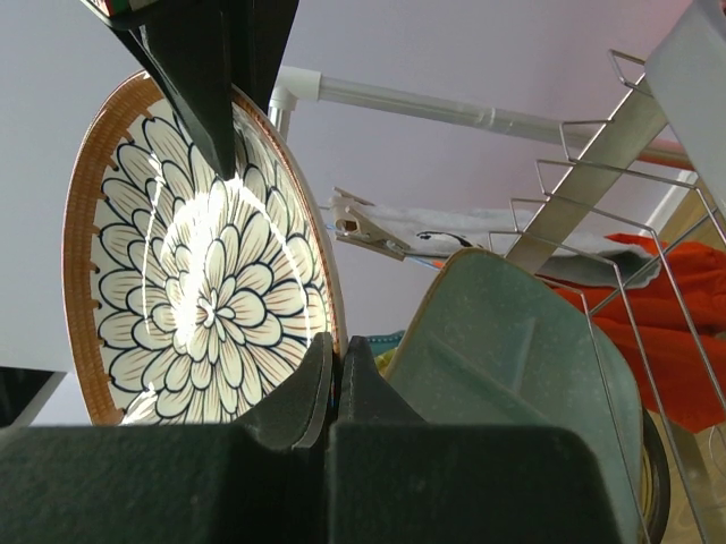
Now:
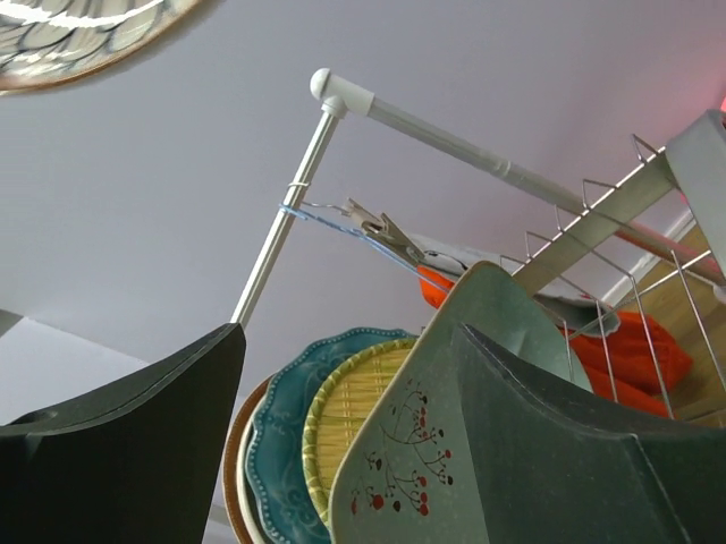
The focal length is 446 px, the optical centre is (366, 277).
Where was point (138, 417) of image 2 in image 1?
on the gripper
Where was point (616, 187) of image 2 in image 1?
[608, 121]
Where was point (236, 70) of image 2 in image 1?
hidden
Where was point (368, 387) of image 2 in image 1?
hidden
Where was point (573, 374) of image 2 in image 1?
[601, 358]
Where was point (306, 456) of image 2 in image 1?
hidden
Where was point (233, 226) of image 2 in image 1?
hidden
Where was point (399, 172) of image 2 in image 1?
[387, 145]
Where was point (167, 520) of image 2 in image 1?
on the gripper
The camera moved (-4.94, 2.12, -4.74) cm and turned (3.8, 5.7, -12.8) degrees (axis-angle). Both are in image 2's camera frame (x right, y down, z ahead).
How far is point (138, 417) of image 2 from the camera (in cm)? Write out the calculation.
Match in image 1: it moves with the camera, so can't triangulate
Estimated depth ~ 8.2 cm
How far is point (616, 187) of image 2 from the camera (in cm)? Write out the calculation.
Match in image 1: (608, 121)
Lens distortion: small
With the camera's turn undone = (608, 121) rotated by (-3.8, -5.7, 12.8) degrees = (573, 209)
Shift in x = 573 - 616 = -43 px
Pixels from centre = 573 - 366 = 207 px
Depth = (focal length * move right - pixels from centre * move ahead) / shift = (446 * (-4.94) - 207 * (-4.74)) / (-43) = (-2203.24 - (-981.18)) / (-43) = -1222.06 / (-43) = 28.4 cm
